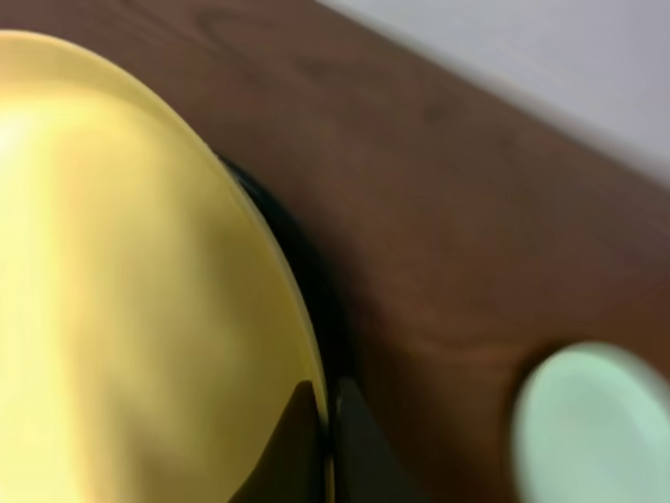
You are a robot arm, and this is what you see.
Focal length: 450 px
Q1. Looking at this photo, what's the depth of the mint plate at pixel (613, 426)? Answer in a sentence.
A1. I'd say 40.2 cm.

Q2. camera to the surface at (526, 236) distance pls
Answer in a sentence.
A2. I'd estimate 46.6 cm.

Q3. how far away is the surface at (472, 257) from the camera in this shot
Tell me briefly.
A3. Looks like 42.2 cm.

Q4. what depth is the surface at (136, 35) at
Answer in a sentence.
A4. The depth is 36.5 cm.

